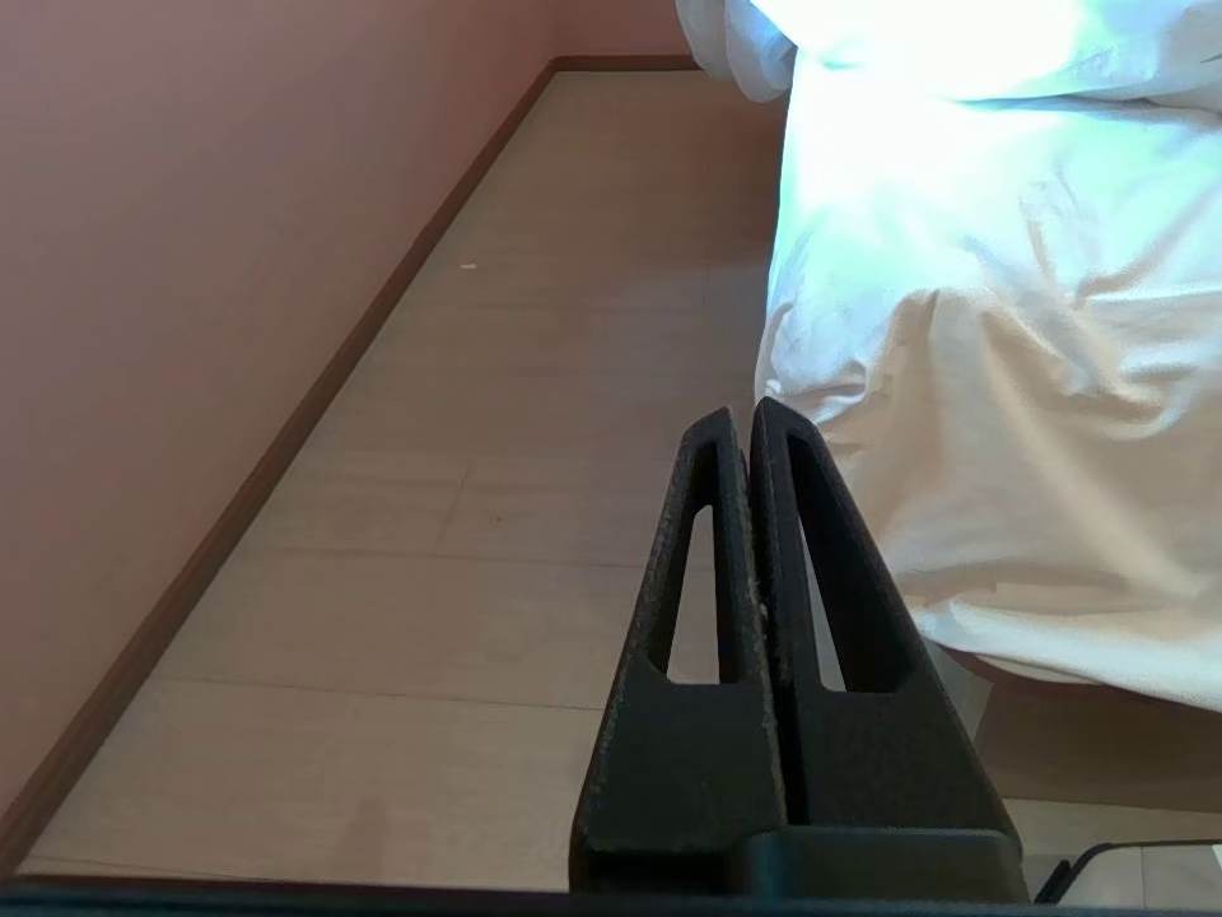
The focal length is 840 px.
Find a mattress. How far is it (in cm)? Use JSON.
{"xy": [1125, 335], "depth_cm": 42.1}
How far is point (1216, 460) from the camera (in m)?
0.45
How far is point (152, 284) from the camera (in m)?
0.90
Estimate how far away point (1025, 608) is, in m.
0.51
